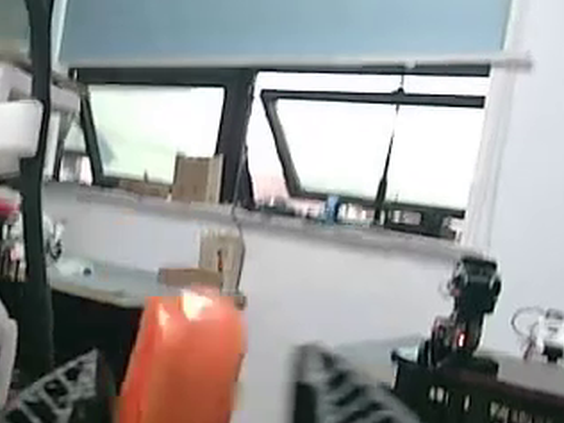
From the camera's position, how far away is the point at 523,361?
1.398 metres

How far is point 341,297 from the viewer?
7.734ft

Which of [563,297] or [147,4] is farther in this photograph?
[147,4]

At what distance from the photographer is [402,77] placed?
2363 millimetres

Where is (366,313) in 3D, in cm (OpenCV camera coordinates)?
(23.5, 28.6, 230.8)

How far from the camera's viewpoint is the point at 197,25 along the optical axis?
2.790 metres

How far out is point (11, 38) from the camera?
126.59 inches

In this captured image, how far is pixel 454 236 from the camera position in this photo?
2243 millimetres

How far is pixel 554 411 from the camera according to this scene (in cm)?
116.5

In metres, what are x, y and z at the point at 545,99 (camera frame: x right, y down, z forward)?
(0.650, -0.279, 2.129)

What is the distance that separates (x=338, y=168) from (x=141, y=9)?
1.032 m

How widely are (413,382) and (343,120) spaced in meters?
1.313

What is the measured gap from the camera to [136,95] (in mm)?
2966

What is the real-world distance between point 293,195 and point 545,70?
80.0cm

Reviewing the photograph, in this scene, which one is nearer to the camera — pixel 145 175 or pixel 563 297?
pixel 563 297

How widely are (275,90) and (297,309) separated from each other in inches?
27.82

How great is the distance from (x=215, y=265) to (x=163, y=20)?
3.098ft

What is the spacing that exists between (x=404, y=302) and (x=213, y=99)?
98.5cm

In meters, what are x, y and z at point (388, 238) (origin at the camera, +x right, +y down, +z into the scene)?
(0.293, 0.075, 2.305)

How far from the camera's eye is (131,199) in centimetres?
284.9
